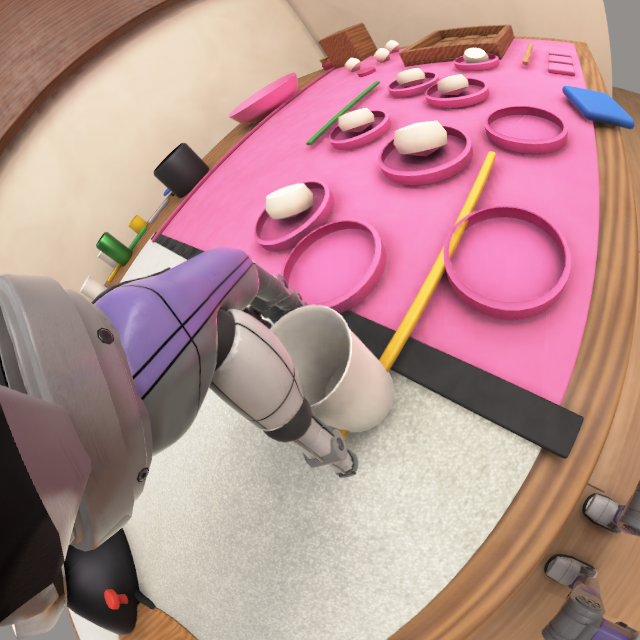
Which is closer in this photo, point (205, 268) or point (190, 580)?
point (205, 268)

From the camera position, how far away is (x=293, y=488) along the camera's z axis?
20.6cm

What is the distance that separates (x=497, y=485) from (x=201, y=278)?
0.200m

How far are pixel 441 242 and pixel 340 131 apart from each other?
0.365 meters

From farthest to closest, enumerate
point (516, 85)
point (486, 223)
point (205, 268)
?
point (516, 85)
point (486, 223)
point (205, 268)

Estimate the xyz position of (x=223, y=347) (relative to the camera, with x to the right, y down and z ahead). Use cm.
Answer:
(-3.0, 0.8, 8.5)

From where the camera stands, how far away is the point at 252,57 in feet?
3.547

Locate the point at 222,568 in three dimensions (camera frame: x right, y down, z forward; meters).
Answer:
(-0.093, 0.237, 0.191)

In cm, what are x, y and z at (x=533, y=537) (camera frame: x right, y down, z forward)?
(13.9, 14.1, 11.1)

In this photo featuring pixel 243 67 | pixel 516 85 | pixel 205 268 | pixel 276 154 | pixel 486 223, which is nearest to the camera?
pixel 205 268

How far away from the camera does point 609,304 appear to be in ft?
0.478

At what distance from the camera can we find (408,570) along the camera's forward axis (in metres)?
0.135

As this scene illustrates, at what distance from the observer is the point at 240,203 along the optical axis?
519 mm

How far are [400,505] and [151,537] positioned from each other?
0.317 m

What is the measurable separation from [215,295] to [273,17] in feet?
6.609

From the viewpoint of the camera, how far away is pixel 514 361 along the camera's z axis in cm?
17.0

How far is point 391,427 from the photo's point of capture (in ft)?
0.640

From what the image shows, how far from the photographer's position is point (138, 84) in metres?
0.802

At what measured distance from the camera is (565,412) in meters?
0.132

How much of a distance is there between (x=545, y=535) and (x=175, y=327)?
232 millimetres

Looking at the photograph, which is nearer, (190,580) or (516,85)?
(190,580)

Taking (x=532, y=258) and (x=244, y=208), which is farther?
(x=244, y=208)

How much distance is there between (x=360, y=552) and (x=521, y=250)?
268mm
